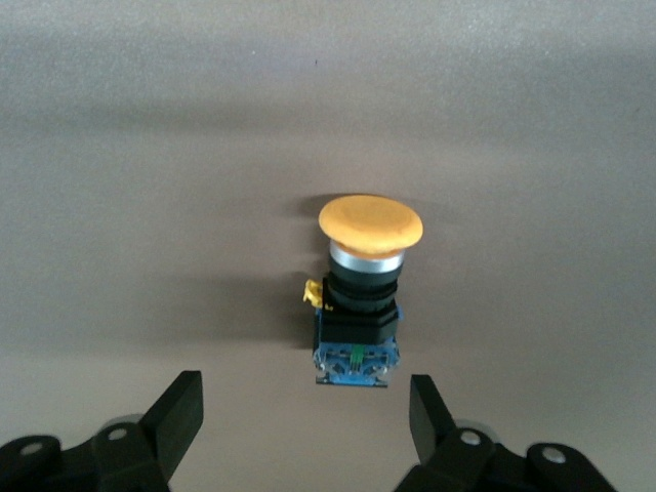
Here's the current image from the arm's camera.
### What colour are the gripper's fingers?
Black.

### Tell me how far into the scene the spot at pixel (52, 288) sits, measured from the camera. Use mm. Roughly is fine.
180 mm

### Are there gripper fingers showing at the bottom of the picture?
Yes, two of them.

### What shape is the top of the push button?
Round, like a mushroom cap.

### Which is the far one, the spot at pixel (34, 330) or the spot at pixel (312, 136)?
the spot at pixel (34, 330)

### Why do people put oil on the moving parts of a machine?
Oil reduces friction, so the parts move smoothly and wear out more slowly.

